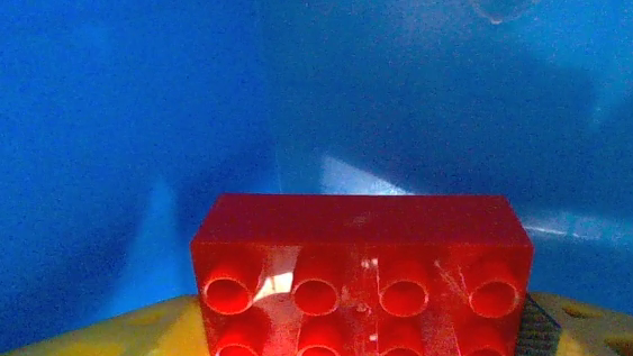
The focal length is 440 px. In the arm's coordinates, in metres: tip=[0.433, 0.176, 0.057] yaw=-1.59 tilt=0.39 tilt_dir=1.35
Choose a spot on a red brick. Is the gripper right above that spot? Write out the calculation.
Red brick: at (360, 263)
Where the gripper would land: (361, 318)
Error right in the picture ≈ 0.002 m
Error up in the picture ≈ 0.016 m
Picture right, in the arm's axes = (cos(yaw), sin(yaw)) = (cos(-1.59), sin(-1.59)) = (-0.019, -1.000)
Picture up, in the arm's axes = (-sin(yaw), cos(yaw)) = (1.000, -0.019)
Move = error right × picture right + error up × picture up = 0.002 × (-0.019, -1.000) + 0.016 × (1.000, -0.019) = (0.016, -0.002) m
Goal = tip + move = (0.433, 0.176) + (0.016, -0.002) = (0.449, 0.174) m
Distance to move = √(0.016² + (-0.002)²) = 0.016 m
Lined up (within 0.02 m)? 0.016 < 0.02, so yes
